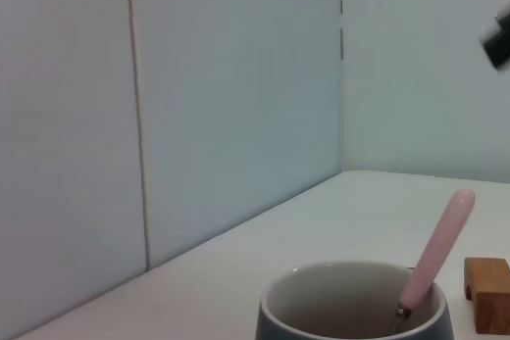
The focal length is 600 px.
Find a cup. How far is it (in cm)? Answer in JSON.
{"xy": [353, 330], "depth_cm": 26.8}
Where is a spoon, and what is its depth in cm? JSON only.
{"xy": [441, 247], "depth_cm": 25.7}
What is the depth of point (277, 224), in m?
0.609
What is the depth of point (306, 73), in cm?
71.5
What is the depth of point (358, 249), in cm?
53.8
